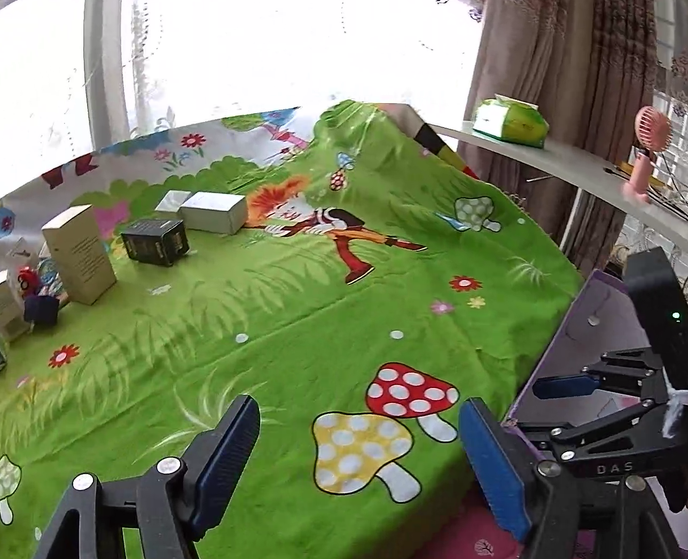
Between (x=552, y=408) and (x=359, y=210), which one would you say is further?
(x=359, y=210)

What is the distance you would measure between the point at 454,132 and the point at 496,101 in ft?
0.384

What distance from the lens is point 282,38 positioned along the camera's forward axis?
54.4cm

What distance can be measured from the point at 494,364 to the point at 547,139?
0.889m

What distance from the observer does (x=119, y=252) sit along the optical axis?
1.231ft

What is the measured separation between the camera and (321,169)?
486 millimetres

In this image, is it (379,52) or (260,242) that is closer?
(260,242)

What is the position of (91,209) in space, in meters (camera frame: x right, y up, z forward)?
(-0.268, 0.082, 0.270)

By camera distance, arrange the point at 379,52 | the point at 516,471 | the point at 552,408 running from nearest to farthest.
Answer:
the point at 516,471 < the point at 552,408 < the point at 379,52

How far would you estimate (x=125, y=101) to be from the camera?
43.5 centimetres

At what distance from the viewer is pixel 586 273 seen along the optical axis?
1.254 metres

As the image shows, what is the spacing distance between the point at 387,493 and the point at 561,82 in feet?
4.294

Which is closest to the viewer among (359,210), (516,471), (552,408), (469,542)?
(516,471)

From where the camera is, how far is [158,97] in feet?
1.548

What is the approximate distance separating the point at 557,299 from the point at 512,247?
10.4cm

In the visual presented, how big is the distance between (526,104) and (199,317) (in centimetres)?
69.8

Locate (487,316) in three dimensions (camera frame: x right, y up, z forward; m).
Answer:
(0.126, -0.031, 0.270)

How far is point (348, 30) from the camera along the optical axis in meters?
0.593

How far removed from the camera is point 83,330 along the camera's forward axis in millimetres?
252

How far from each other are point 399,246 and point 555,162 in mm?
370

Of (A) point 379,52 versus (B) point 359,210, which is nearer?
(B) point 359,210

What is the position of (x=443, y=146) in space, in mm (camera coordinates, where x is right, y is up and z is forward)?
(137, 189, 422)

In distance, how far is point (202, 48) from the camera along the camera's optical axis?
476 millimetres
